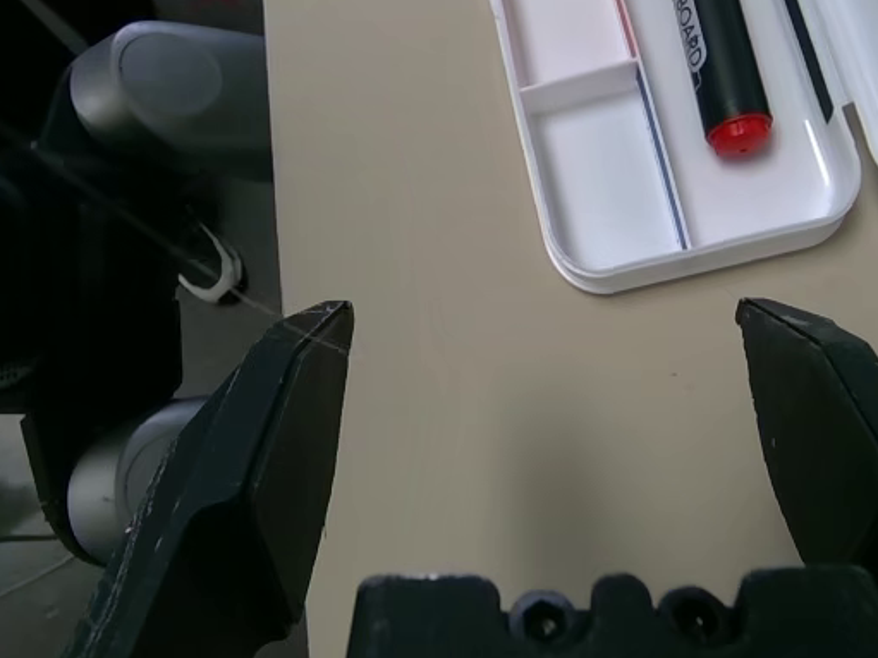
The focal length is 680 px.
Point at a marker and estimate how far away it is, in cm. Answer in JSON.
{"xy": [731, 93], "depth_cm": 18.8}
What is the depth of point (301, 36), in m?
0.242
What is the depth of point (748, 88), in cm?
18.8
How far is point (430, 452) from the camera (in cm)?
19.7
